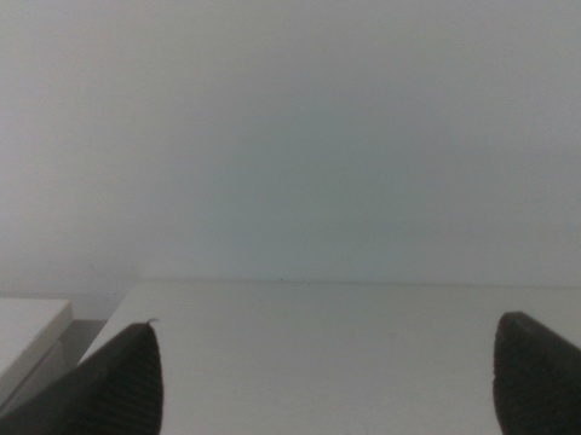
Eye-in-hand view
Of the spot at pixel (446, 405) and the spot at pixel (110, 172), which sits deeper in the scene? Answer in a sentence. Of the spot at pixel (446, 405) and the spot at pixel (110, 172), the one with the larger depth is the spot at pixel (110, 172).
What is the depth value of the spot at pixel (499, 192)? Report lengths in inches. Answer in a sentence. Seen from the camera, the spot at pixel (499, 192) lies at a depth of 24.2 inches.
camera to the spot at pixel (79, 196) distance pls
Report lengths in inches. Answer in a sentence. The z-distance from the camera to the spot at pixel (79, 196) is 25.2 inches.
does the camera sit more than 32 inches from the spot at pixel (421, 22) no
